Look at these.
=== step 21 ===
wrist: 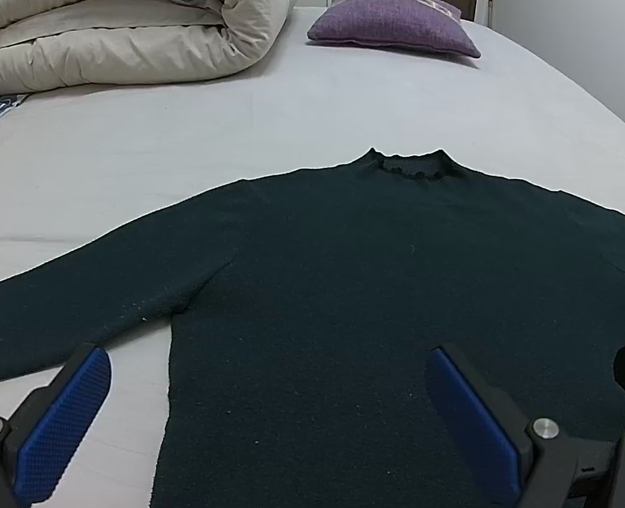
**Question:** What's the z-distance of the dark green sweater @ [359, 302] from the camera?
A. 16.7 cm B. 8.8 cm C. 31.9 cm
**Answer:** C

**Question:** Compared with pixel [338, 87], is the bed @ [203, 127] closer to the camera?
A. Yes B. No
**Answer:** A

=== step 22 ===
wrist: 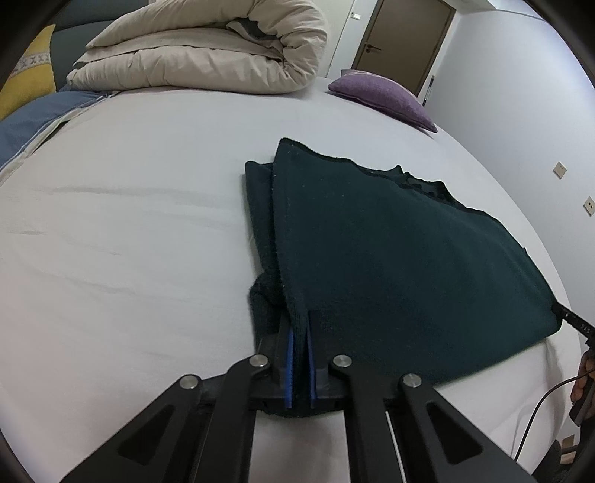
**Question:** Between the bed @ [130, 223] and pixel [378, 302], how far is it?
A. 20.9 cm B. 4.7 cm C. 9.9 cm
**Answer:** A

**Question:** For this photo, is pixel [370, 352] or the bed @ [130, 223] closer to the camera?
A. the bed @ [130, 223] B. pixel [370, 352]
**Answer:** B

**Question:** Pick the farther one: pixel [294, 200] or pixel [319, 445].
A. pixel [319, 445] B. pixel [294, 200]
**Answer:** B

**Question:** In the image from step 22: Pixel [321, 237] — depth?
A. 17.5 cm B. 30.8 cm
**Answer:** A

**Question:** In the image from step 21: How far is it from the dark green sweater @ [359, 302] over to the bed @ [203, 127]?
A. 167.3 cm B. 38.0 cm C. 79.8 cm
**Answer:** B

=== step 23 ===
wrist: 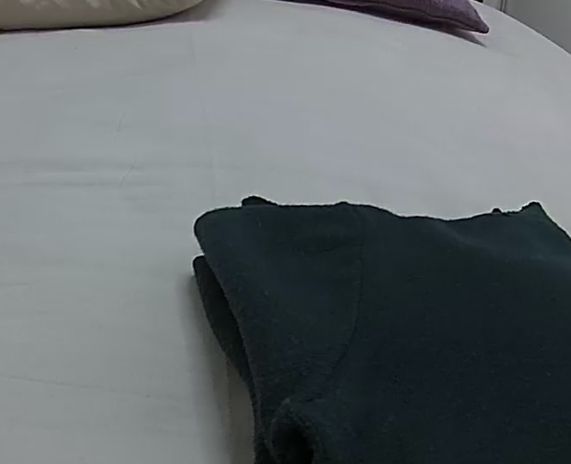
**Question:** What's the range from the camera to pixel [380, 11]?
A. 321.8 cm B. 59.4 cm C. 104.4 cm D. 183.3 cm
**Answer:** C

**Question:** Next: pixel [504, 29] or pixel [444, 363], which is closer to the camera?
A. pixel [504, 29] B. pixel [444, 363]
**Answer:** B

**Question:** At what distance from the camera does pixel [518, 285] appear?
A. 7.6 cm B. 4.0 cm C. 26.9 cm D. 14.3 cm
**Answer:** C

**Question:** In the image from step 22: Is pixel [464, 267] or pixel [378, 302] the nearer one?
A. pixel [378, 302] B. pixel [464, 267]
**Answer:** A

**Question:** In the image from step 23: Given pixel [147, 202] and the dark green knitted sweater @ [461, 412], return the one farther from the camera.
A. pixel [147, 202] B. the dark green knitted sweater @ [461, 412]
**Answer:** A

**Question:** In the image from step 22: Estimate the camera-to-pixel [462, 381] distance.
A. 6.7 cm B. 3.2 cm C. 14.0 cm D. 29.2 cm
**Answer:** C

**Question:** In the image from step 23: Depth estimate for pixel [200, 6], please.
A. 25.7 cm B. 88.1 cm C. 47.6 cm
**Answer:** B

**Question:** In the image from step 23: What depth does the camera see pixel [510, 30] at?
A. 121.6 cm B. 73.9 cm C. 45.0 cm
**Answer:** A

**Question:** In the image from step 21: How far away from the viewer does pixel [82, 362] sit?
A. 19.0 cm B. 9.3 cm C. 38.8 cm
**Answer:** B

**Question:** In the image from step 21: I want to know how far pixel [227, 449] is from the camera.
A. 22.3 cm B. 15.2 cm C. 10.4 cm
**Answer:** A

